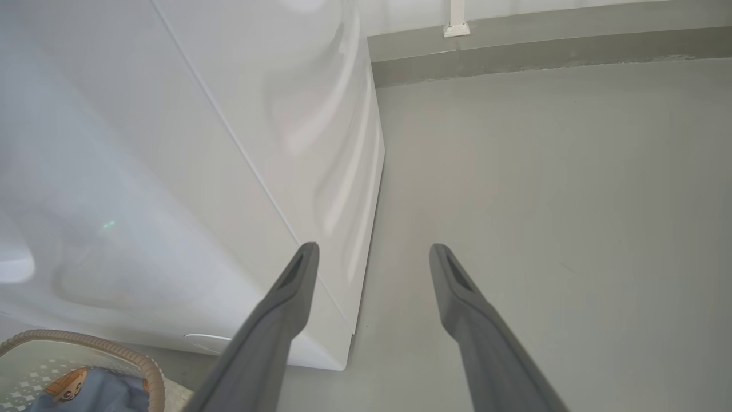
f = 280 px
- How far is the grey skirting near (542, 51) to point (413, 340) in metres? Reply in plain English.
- About 0.546m apart.
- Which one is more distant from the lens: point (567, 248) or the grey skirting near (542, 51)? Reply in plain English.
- The grey skirting near (542, 51) is more distant.
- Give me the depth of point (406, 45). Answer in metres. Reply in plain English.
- Around 0.572m.
